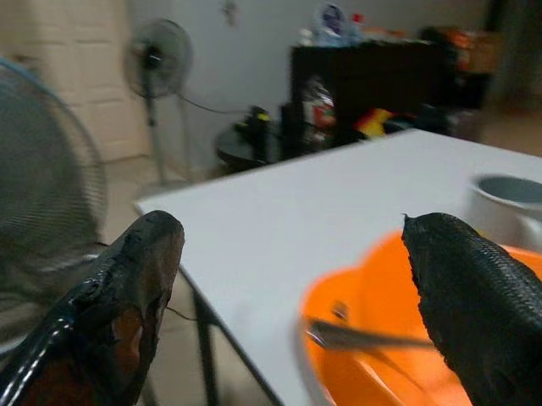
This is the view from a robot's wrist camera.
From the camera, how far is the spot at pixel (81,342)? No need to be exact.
57 mm
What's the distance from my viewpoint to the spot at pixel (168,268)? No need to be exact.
88 mm
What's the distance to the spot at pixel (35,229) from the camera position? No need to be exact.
601 mm
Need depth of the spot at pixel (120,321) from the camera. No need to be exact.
61 mm
